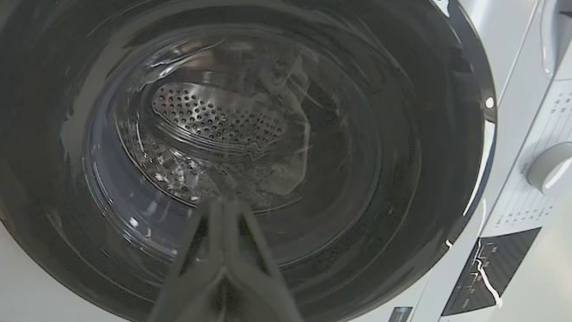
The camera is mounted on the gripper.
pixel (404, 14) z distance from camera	0.336 metres
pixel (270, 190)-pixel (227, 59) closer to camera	pixel (227, 59)
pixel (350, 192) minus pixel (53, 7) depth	0.155 metres
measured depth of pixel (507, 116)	0.450 metres
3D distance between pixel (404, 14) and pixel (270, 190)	0.239 metres
